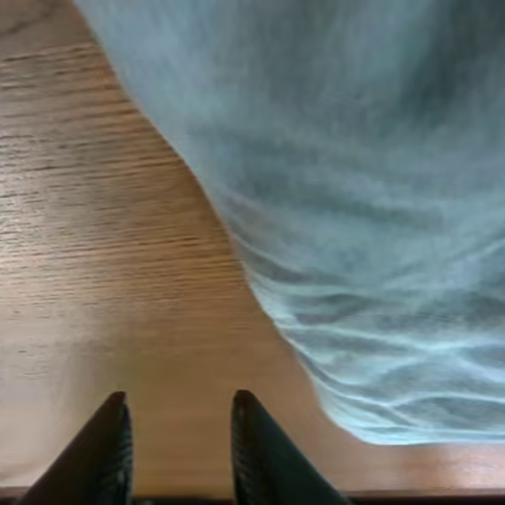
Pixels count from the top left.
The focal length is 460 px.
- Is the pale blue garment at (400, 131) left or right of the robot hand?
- Right.
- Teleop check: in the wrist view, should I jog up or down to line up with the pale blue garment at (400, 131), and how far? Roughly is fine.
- 2 inches up.
